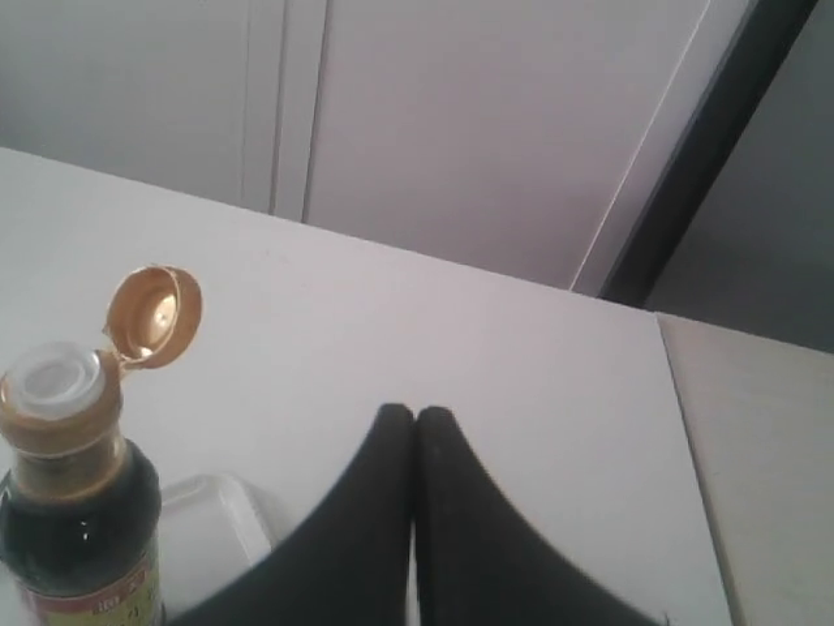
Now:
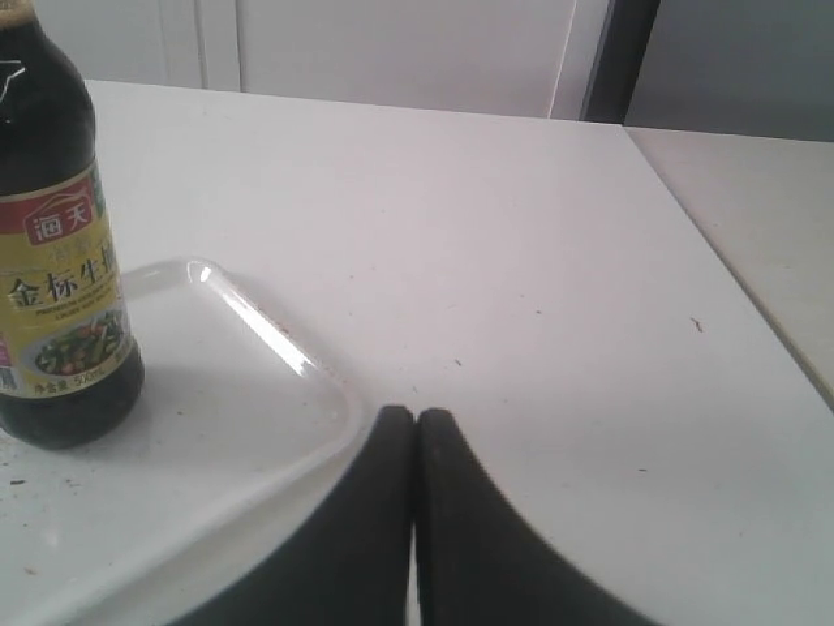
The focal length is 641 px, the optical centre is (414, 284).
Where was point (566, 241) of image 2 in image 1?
[570, 480]
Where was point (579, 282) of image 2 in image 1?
[573, 540]
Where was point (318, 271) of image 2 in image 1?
hidden
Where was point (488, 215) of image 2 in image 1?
[502, 432]
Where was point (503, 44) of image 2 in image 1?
[556, 168]
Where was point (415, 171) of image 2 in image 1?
[443, 358]
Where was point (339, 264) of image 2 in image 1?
hidden
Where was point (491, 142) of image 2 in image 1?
[522, 323]
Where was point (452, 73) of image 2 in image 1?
[503, 184]
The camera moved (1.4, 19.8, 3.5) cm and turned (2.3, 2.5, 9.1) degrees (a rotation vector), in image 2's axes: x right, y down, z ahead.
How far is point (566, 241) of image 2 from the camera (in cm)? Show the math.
In image 1: (570, 480)
Lens distortion: small
Corrected for the turn = (570, 480) rotated by (-2.3, -2.5, -9.1) degrees = (573, 481)
Shift in y = 481 - 241 = 240 px
Pixels from centre = 481 - 284 = 197 px
Depth = (focal length × move down - pixels from centre × move ahead) / shift = (641 × 19.8 - 197 × 3.5) / 240 = (12691.8 - 689.5) / 240 = 12002.3 / 240 = 50.0 cm
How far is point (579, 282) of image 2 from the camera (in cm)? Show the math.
In image 1: (573, 540)
Lens distortion: small
Corrected for the turn = (573, 540) rotated by (-2.3, -2.5, -9.1) degrees = (587, 541)
Shift in y = 541 - 282 = 259 px
Pixels from centre = 541 - 284 = 257 px
Depth = (focal length × move down - pixels from centre × move ahead) / shift = (641 × 19.8 - 257 × 3.5) / 259 = (12691.8 - 899.5) / 259 = 11792.3 / 259 = 45.5 cm
